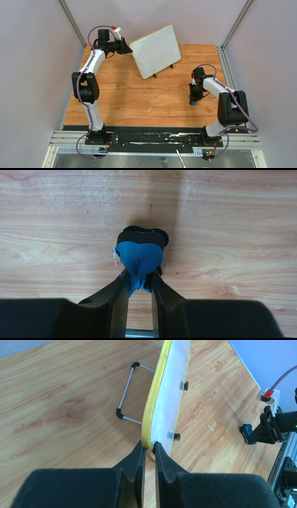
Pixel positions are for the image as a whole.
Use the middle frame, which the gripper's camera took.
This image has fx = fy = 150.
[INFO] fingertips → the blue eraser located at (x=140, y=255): 4 cm
